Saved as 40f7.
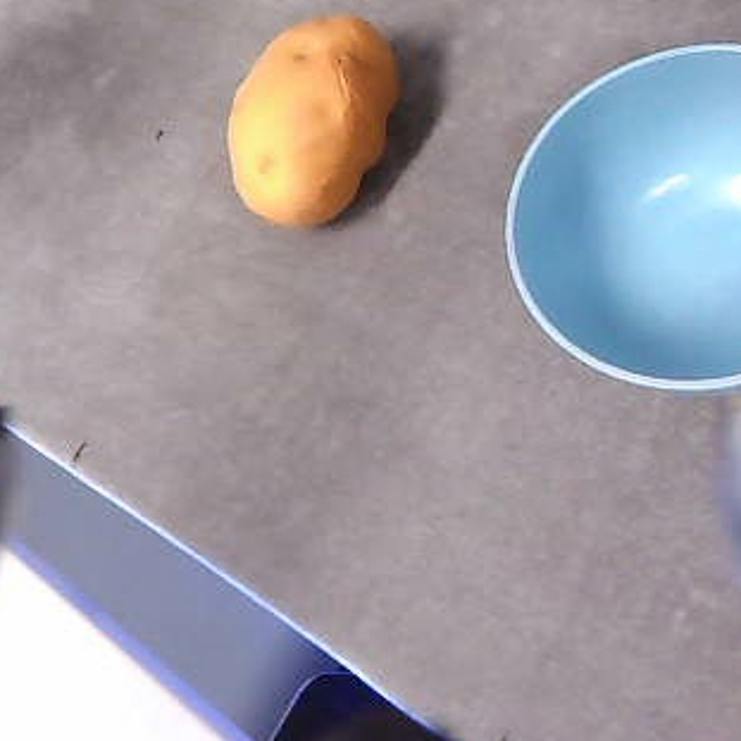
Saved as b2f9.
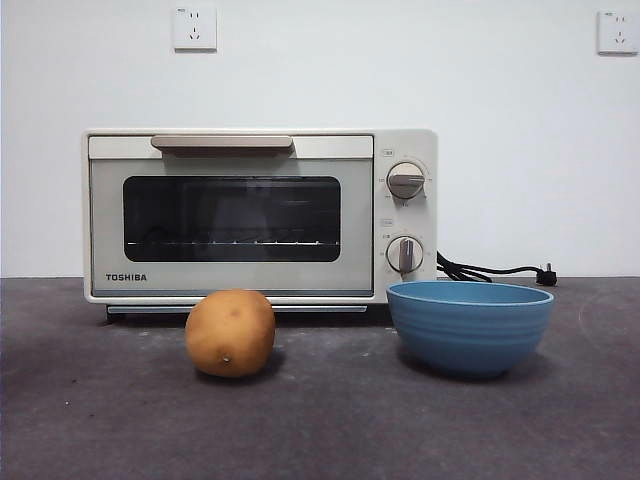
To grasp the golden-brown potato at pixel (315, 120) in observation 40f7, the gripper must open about 6.7 cm.
